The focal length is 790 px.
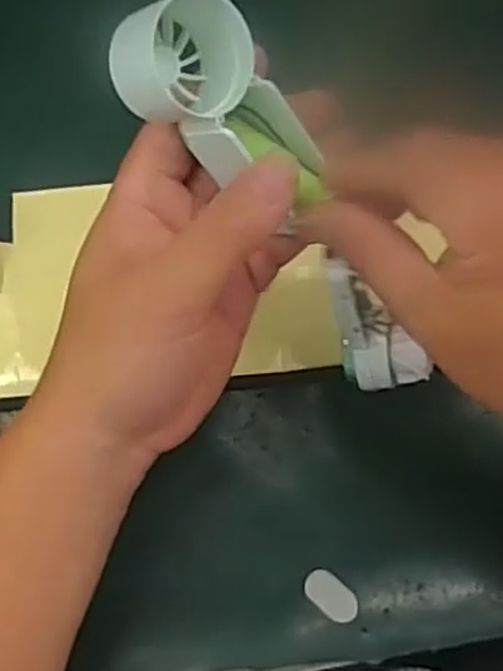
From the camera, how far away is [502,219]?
23.0cm

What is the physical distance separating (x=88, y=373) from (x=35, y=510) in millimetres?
51

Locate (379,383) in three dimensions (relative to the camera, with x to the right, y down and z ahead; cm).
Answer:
(5.6, 2.1, 34.3)

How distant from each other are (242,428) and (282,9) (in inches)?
11.58

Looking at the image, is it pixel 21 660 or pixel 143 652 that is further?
pixel 143 652

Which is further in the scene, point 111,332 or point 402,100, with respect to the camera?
point 402,100

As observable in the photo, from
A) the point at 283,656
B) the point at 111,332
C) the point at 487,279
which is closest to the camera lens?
the point at 487,279

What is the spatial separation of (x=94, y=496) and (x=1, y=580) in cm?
4.2

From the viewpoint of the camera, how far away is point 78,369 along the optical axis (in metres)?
0.270

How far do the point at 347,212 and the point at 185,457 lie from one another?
157 millimetres

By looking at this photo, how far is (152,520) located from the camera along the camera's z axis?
367 mm

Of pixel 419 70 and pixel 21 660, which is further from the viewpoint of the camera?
pixel 419 70

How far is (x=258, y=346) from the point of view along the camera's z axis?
36.0 cm

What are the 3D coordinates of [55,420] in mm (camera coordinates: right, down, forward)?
(-68, 29, 271)

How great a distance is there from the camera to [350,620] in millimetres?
348

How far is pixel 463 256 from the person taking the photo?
239 mm

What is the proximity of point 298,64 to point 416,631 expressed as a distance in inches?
14.37

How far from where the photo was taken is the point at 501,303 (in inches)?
9.31

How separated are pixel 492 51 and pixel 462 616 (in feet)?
1.132

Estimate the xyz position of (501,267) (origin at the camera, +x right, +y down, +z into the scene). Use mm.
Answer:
(74, -20, 232)

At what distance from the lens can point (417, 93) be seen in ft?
1.725

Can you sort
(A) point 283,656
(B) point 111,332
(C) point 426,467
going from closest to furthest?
(B) point 111,332 → (A) point 283,656 → (C) point 426,467

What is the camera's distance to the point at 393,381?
347mm
